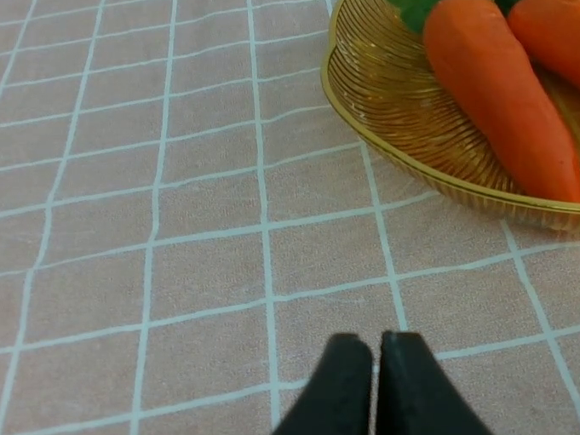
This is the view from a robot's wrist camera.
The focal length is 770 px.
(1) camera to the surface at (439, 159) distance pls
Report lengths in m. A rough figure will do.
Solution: 0.32 m
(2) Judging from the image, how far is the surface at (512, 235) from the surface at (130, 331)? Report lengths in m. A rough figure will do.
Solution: 0.14 m
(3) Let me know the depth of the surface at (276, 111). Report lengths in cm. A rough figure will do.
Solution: 37 cm
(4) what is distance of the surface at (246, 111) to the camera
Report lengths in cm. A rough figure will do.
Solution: 37 cm
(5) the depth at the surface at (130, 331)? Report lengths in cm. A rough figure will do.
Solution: 28 cm
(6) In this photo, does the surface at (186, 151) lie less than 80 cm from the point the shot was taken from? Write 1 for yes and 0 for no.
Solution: 1
